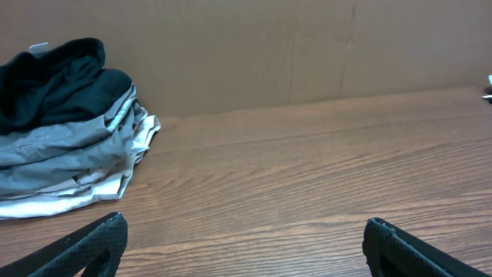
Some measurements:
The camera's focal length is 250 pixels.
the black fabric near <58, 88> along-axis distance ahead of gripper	12 inches.
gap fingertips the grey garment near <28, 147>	14 inches.
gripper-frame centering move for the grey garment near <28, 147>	Left by 11 inches, then down by 3 inches.
